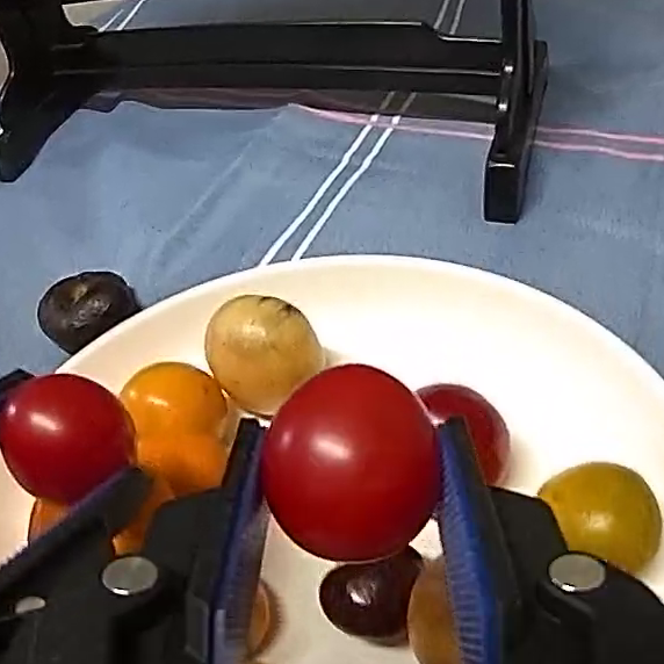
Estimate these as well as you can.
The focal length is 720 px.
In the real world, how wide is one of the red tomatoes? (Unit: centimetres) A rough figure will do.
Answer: approx. 3 centimeters
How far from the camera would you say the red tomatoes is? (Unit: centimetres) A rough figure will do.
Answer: approx. 10 centimeters
